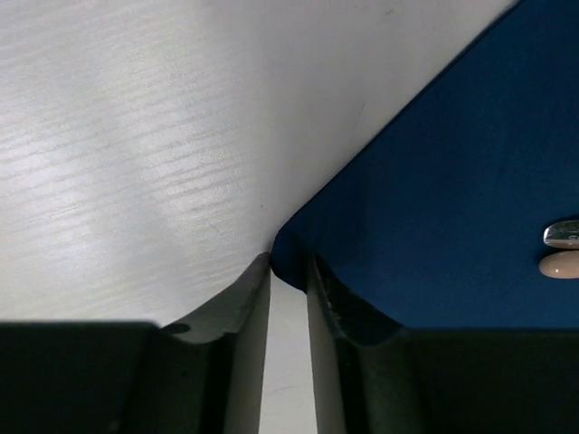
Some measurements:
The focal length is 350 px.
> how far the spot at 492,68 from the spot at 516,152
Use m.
0.034 m.
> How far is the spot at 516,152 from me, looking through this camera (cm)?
13.2 cm.
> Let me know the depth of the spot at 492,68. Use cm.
11.8 cm.
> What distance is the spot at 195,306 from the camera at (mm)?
163 mm.
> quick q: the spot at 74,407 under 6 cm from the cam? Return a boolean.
True
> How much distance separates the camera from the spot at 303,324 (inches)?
6.7 in.
